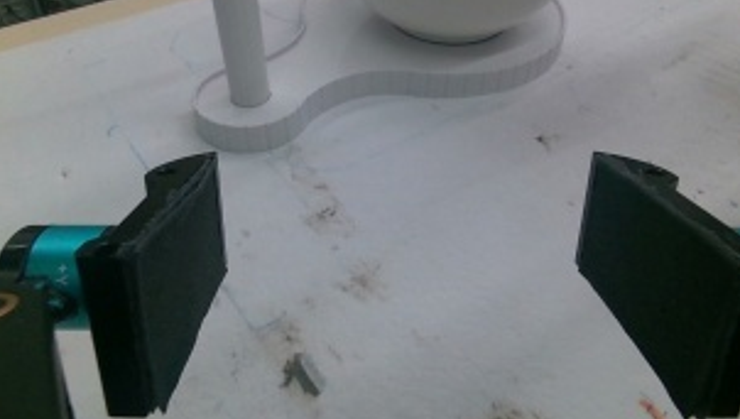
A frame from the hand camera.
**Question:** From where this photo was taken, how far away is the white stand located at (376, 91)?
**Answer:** I'd say 29.0 centimetres.

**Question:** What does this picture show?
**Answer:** Two black gripper jaws are open above a smudged white surface, with a white curvy-based object holding a post and a rounded form beyond them.

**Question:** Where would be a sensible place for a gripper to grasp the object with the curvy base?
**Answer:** Around its upright post

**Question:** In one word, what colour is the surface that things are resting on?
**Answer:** White

